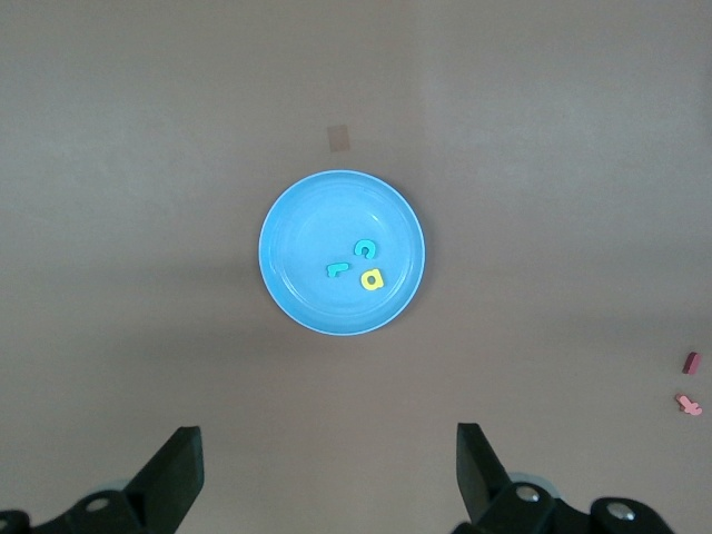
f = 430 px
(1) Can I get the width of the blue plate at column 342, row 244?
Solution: I'd put it at 0.196 m.
